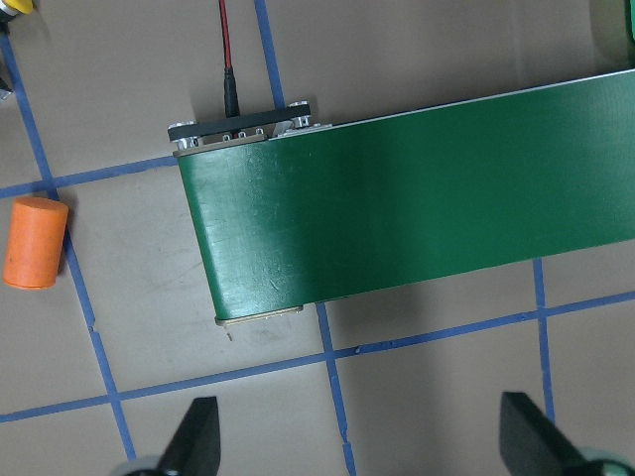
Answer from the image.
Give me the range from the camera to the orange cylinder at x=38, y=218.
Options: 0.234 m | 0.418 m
0.418 m
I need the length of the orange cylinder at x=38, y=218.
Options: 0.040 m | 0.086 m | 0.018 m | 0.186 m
0.086 m
